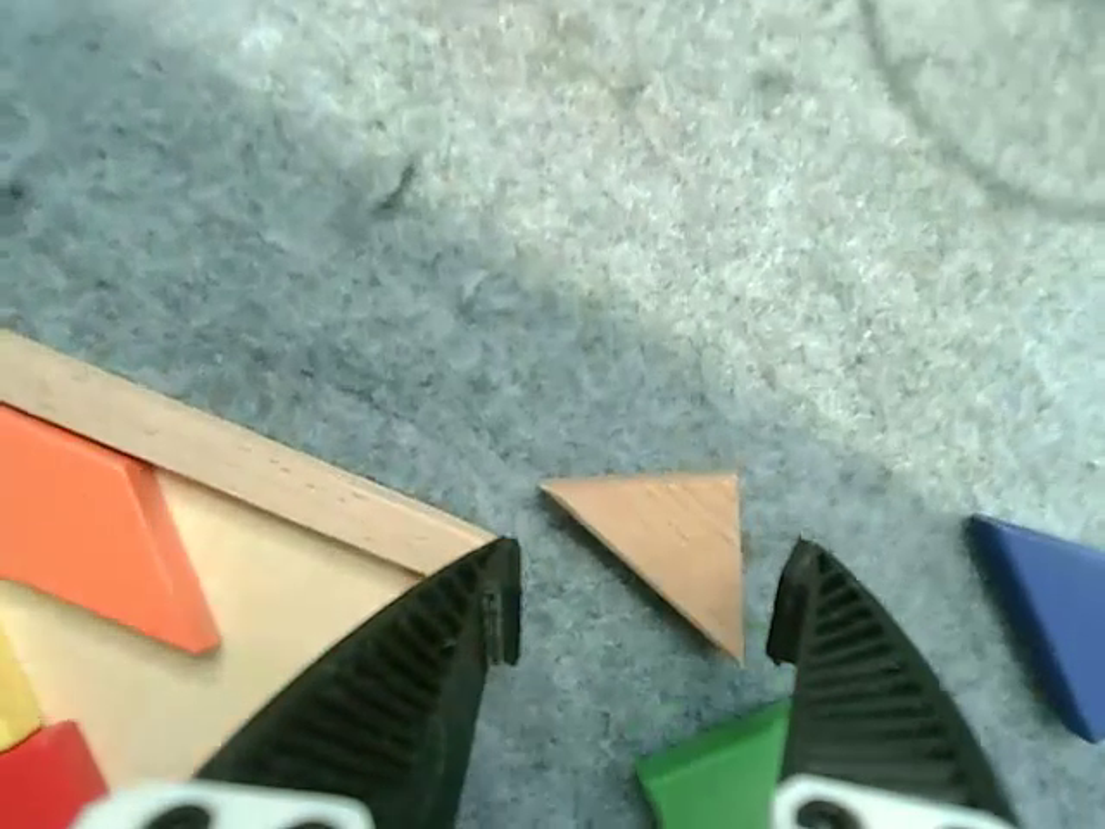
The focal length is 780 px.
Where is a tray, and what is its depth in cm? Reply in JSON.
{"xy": [261, 472], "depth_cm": 13.3}
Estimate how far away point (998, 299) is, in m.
0.148
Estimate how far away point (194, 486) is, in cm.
13.7
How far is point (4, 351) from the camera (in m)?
0.129
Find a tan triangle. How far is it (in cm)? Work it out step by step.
Position in the image: (674, 537)
Edge pixels: (639, 575), (732, 473)
Size in pixels = √((732 − 639)² + (575 − 473)²) = 138 px
Actual size ≈ 2.4 cm
Distance = focal length × actual size ÷ size in pixels = 780 × 2.4 ÷ 138 = 13.6 cm
